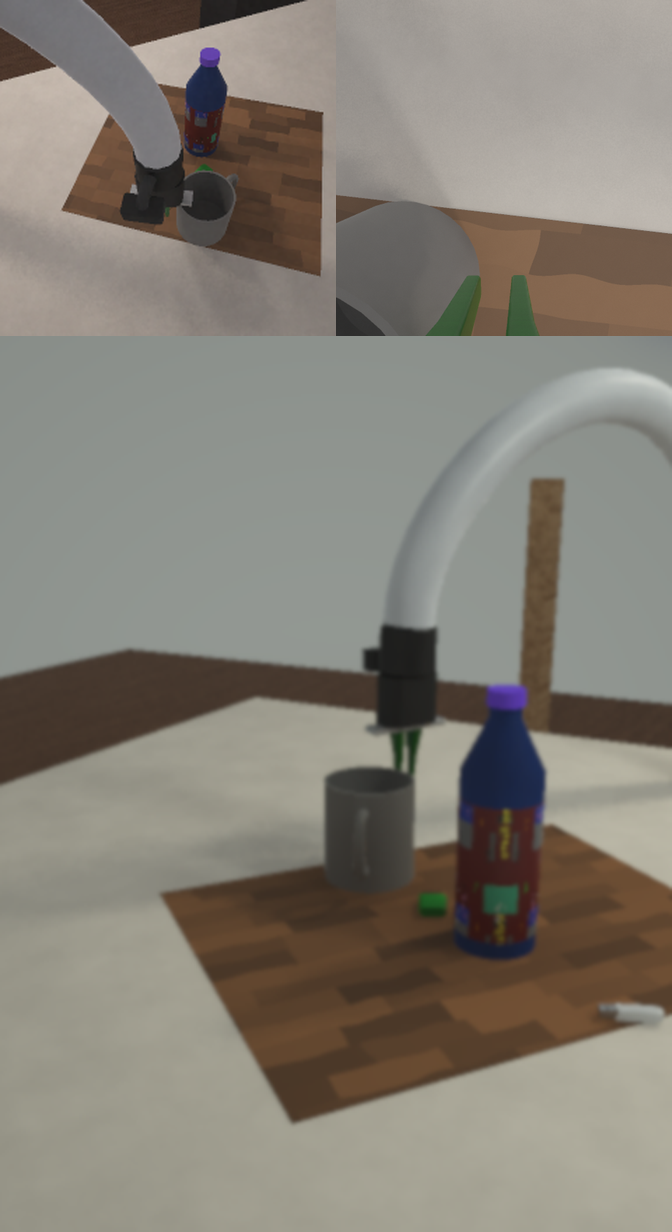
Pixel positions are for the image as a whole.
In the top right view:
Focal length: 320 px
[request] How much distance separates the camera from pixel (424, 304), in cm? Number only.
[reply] 11.1
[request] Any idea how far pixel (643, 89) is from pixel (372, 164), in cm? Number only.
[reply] 16.2
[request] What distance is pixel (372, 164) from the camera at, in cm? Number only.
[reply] 19.1
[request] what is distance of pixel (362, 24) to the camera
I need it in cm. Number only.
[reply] 18.5
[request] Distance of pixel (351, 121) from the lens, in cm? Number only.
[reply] 19.0
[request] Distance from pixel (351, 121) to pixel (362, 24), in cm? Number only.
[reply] 5.4
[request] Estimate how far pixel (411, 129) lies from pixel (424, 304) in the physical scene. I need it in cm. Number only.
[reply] 10.7
